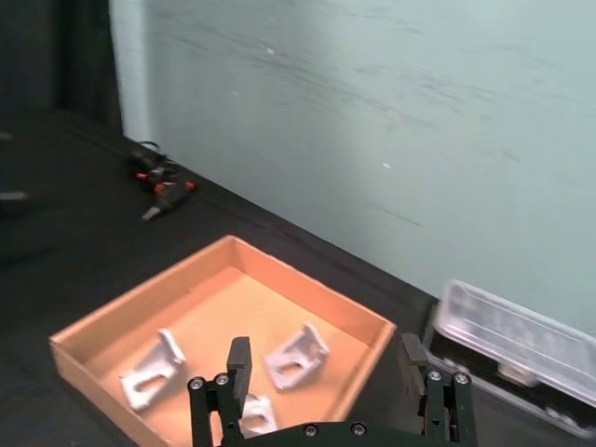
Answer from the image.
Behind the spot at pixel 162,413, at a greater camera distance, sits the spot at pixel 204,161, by 73.3 centimetres.
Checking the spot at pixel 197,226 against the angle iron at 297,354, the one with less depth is the angle iron at 297,354.
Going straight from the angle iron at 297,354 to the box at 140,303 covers 14.7 centimetres.
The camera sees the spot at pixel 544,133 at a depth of 55.3 centimetres.
